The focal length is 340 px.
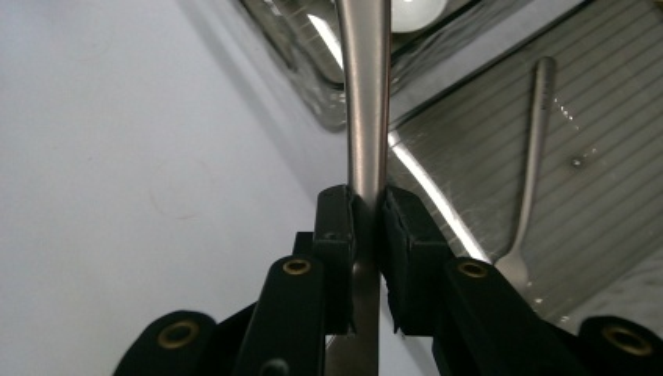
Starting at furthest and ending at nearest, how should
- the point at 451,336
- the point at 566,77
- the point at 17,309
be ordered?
the point at 566,77 → the point at 17,309 → the point at 451,336

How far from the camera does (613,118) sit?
22.4 centimetres

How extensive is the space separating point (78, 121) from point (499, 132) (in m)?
0.269

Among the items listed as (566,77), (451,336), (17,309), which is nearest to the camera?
(451,336)

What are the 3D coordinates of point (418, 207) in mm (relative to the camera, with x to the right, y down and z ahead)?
(22, 5, 87)

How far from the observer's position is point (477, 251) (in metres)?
0.213

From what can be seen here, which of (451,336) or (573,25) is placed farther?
(573,25)

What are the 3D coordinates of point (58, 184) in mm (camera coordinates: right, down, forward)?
(-169, -2, 209)

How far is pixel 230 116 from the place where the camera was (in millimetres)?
216

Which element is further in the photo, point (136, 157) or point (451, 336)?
point (136, 157)

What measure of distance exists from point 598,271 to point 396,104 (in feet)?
0.545

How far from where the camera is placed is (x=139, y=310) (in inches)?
7.95

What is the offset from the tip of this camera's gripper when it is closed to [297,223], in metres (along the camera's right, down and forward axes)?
(-0.029, 0.015, 0.097)

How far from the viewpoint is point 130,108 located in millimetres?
215

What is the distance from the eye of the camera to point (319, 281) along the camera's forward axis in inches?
2.55

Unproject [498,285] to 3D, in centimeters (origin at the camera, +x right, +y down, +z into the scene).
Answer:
(3.1, 1.8, 6.4)

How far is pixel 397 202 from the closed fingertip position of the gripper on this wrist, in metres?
0.025

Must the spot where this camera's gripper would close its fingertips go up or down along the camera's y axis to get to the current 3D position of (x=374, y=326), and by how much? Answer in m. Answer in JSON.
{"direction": "down", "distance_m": 0.032}

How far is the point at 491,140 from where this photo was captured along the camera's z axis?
0.722 feet

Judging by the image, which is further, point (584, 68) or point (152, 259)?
point (584, 68)

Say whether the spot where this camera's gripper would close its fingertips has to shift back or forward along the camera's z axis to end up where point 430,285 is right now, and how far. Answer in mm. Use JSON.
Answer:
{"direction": "back", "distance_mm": 40}

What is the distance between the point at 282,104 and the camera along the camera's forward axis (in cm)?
21.7

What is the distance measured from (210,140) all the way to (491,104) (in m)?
0.183

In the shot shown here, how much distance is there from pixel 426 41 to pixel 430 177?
0.090m

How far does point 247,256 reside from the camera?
20.7 centimetres

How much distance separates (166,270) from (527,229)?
0.226 meters

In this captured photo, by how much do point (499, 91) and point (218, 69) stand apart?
185mm
